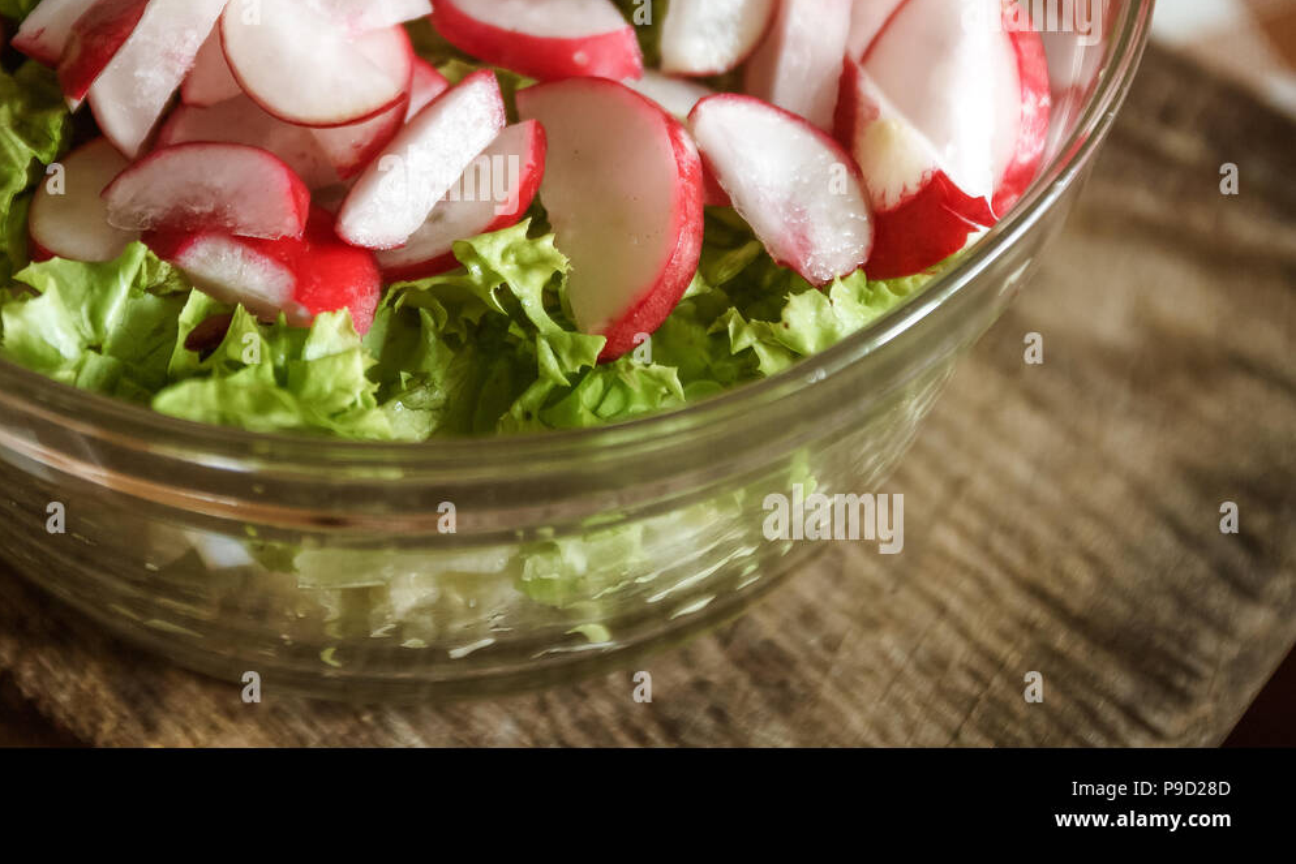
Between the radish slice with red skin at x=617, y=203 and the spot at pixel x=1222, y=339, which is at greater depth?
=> spot at pixel x=1222, y=339
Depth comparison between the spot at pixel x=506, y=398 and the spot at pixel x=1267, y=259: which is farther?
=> spot at pixel x=1267, y=259
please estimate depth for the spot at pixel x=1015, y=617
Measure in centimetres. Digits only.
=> 29.5
